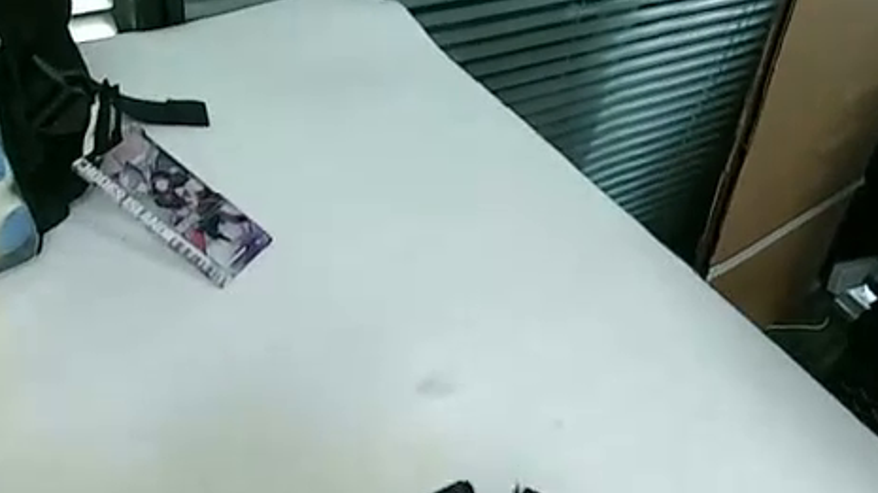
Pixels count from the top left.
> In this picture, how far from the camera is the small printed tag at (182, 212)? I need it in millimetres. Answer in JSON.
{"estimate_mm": 470}
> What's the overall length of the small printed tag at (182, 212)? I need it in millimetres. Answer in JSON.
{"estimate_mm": 94}
